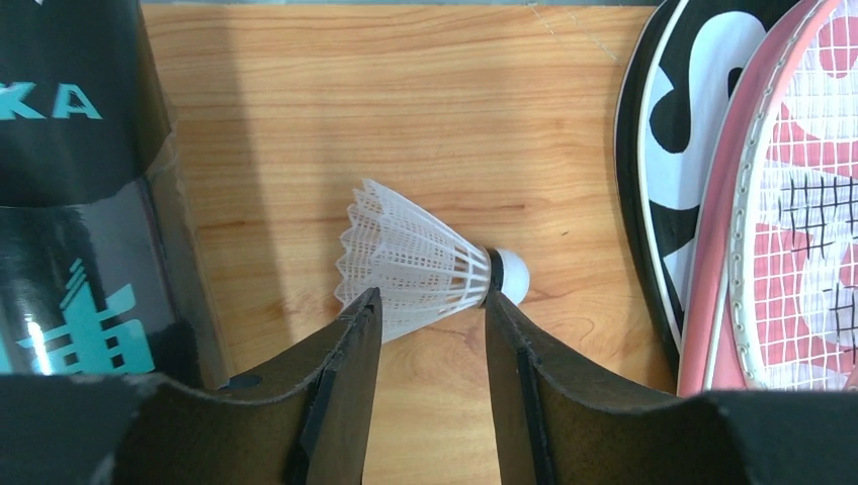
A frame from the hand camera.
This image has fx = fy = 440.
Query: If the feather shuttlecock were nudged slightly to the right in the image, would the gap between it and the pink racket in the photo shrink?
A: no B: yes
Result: B: yes
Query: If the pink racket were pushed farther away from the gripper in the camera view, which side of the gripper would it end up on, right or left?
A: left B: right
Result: B: right
